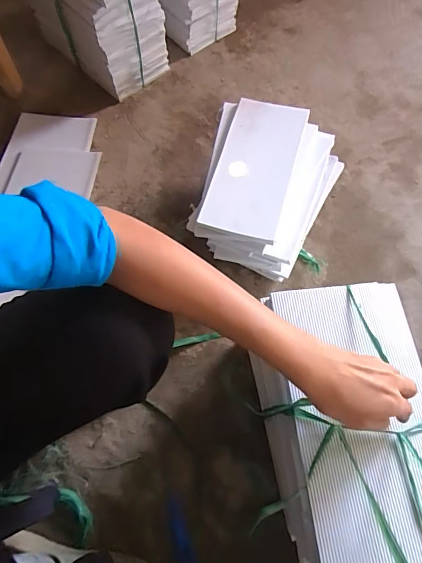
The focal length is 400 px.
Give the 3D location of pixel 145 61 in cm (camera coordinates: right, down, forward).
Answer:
(-14.3, -48.5, 82.2)

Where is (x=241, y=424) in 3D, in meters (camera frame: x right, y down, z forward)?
(0.047, 0.215, 0.638)

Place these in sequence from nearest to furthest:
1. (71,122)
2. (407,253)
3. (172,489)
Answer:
(172,489) → (407,253) → (71,122)

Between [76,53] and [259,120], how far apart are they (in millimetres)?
466

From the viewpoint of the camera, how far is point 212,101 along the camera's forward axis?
87.9 cm

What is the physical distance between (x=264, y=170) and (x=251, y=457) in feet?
1.48

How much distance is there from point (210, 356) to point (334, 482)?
1.012 ft

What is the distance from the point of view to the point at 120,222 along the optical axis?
1.057ft

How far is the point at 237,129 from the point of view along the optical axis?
0.68m

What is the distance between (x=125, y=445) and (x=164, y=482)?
78 millimetres

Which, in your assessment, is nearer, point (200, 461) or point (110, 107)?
point (200, 461)

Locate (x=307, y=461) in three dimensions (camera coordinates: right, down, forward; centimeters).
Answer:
(9.7, 17.6, 41.6)

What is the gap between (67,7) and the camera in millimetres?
713

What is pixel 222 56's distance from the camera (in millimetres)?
924

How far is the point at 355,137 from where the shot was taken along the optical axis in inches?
33.41

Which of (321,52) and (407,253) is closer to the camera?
(407,253)

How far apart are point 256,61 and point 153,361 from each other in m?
0.85

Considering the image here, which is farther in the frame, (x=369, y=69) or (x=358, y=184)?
(x=369, y=69)

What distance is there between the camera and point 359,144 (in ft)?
2.77

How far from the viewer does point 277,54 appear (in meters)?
0.94

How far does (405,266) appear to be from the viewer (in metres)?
0.74

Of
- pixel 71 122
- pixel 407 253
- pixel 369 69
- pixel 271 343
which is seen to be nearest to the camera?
pixel 271 343

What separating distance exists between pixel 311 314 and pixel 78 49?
2.465ft
